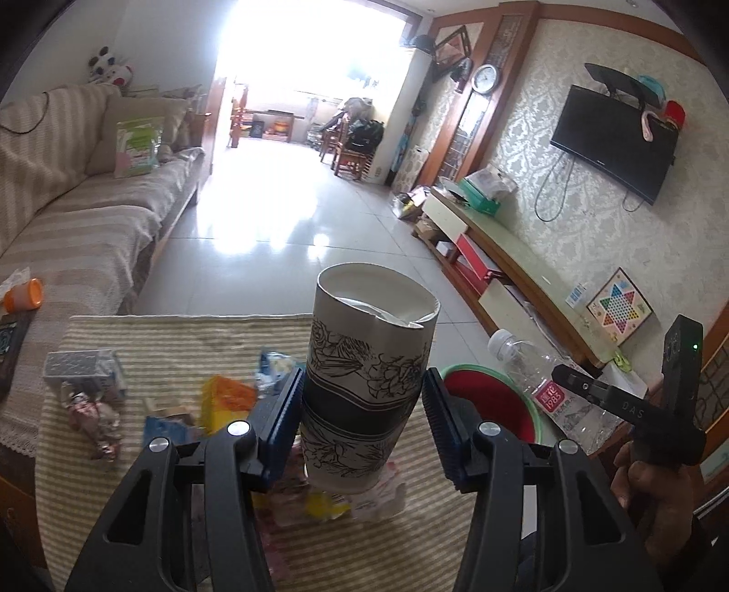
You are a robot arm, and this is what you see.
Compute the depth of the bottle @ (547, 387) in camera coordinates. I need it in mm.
211 mm

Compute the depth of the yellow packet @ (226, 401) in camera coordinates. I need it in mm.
235 mm

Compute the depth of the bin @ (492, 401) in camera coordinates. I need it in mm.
516 mm

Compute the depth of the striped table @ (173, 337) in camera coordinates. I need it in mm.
313 mm

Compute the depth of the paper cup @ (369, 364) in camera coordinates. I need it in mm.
87 mm

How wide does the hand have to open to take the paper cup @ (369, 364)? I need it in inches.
1.7 in

